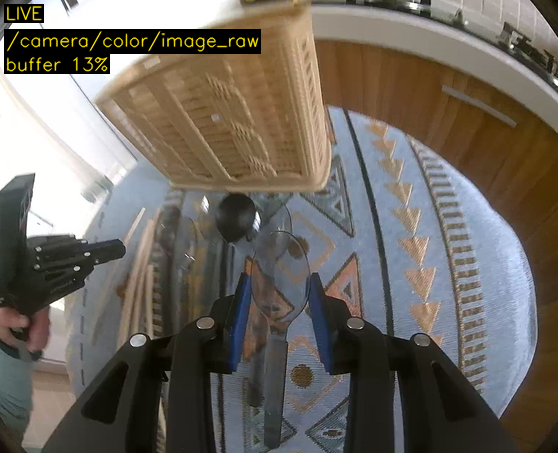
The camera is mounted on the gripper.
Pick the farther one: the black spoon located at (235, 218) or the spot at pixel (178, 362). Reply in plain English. Between the black spoon located at (235, 218) and the spot at pixel (178, 362), the more distant from the lens is the black spoon located at (235, 218).
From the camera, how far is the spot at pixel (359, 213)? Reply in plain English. From where the picture was taken, the spot at pixel (359, 213) is about 0.204 m away.
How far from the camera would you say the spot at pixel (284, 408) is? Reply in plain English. The camera sees the spot at pixel (284, 408) at a depth of 0.126 m.
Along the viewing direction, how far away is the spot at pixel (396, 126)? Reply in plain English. The distance from the camera to the spot at pixel (396, 126) is 0.360 m.
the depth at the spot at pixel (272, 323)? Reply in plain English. From the viewpoint of this photo, the spot at pixel (272, 323) is 0.155 m away.
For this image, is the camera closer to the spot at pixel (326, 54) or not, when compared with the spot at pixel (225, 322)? no
